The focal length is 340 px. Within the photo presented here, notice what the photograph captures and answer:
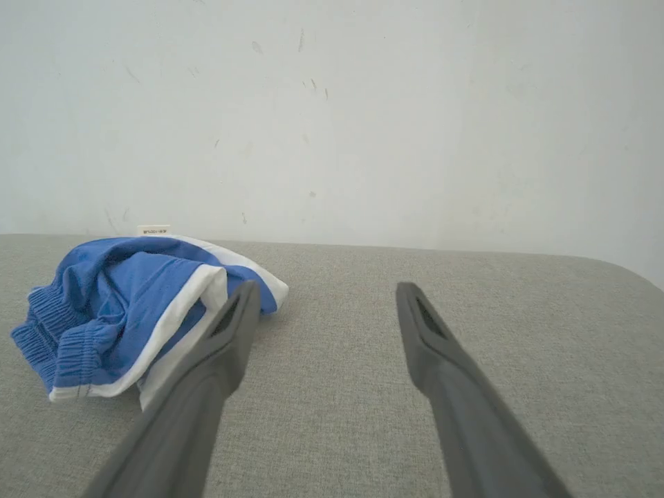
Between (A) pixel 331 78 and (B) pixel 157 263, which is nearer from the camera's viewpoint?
(B) pixel 157 263

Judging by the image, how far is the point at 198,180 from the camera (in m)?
0.589

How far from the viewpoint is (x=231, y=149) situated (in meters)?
0.559

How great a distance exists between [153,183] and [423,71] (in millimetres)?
472

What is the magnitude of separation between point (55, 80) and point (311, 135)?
0.422 metres

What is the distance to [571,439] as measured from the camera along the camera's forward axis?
0.201 meters

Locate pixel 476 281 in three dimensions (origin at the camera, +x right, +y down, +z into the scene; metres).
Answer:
(0.161, 0.037, 0.377)

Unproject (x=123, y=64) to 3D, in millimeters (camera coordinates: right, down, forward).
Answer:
(-315, -278, 522)

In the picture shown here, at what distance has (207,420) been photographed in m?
0.069

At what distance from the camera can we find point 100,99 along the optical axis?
0.550 metres

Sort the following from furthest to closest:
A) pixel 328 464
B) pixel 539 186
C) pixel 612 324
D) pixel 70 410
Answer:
pixel 539 186 → pixel 612 324 → pixel 70 410 → pixel 328 464

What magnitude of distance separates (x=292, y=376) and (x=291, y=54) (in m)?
0.441

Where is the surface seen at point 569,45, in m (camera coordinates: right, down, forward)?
(0.307, -0.264, 0.444)

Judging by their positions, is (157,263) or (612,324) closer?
(157,263)

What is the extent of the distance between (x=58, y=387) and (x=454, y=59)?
1.772ft

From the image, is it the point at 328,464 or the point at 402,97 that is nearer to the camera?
the point at 328,464

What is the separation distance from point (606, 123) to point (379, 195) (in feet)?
1.090

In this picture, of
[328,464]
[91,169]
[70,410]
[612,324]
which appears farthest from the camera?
[91,169]

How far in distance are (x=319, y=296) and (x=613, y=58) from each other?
49.3cm

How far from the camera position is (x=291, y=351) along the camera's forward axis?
267 millimetres

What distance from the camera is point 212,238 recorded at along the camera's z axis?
634 millimetres

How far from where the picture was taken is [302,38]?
0.481 m

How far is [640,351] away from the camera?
27.6 centimetres
